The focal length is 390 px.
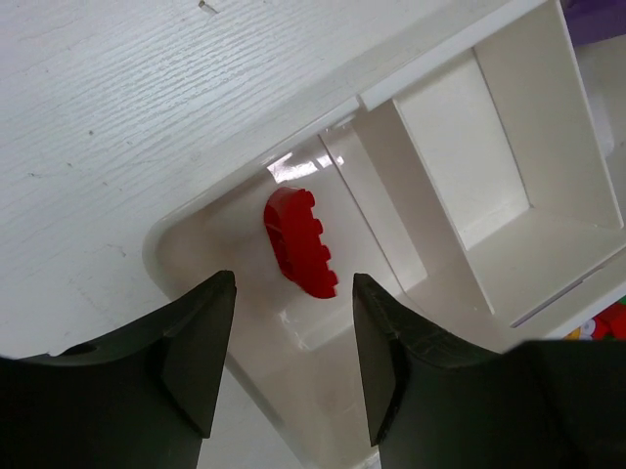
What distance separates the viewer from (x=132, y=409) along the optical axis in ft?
0.214

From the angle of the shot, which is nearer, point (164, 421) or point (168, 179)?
point (164, 421)

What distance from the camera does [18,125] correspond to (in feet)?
0.629

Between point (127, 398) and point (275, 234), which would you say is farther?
point (275, 234)

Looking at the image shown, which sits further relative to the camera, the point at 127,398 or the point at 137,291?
the point at 137,291

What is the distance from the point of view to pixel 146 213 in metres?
0.215

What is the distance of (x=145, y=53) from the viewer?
196 mm

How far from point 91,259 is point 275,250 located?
10.4cm

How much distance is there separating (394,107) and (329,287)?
98mm

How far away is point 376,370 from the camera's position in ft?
0.309

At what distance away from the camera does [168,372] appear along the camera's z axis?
81 mm

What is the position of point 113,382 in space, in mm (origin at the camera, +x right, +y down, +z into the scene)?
(-30, 22, 59)

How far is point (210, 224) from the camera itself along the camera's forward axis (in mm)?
220

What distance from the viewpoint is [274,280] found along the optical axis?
239mm

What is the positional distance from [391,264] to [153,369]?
7.82 inches

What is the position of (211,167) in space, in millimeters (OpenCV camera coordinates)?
(-53, -40, 217)

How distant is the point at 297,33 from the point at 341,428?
210 millimetres

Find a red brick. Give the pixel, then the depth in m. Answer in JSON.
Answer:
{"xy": [298, 242], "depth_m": 0.200}
